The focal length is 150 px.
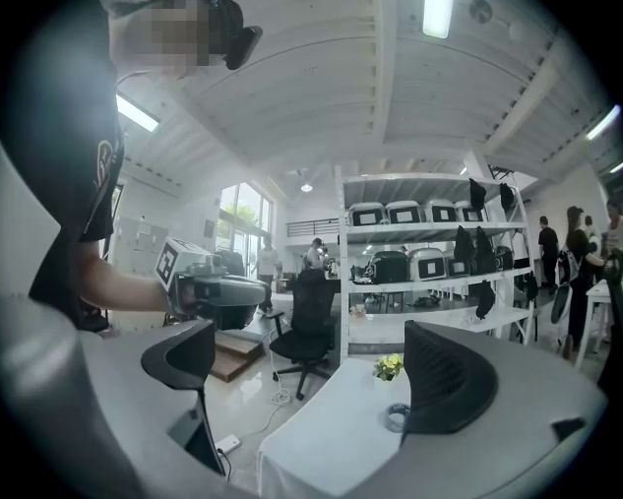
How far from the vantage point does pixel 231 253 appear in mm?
3662

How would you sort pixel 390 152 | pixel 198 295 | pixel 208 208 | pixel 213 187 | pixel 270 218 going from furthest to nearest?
pixel 270 218 > pixel 208 208 > pixel 213 187 > pixel 390 152 > pixel 198 295

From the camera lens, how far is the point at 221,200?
11.565 feet

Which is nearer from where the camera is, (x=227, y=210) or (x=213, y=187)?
(x=213, y=187)

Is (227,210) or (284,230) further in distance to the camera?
(284,230)

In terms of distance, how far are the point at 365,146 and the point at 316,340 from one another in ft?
7.610

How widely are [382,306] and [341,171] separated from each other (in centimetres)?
289.2

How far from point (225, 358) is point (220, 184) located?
2.570 meters

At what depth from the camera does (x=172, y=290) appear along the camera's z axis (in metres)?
0.150

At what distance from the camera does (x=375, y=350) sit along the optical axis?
1422 millimetres

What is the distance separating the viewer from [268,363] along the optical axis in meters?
1.447

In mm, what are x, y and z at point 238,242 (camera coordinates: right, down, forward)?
(-2195, -210, 4225)

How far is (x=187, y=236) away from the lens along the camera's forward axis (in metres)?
2.486

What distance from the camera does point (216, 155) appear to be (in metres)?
1.744

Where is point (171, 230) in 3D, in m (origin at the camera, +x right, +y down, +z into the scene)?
(-2.585, -0.353, 2.143)

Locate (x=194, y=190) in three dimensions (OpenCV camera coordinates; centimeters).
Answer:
(-218.7, -111.3, 225.7)

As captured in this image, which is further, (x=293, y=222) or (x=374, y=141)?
(x=293, y=222)

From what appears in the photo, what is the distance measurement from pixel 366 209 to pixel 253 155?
6.029 ft

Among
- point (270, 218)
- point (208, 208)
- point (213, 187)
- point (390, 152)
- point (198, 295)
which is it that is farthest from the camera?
point (270, 218)

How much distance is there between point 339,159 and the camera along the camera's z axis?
5.801ft

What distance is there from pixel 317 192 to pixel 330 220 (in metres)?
1.334

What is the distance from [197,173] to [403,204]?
2990 mm

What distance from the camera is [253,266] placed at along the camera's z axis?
494.9cm
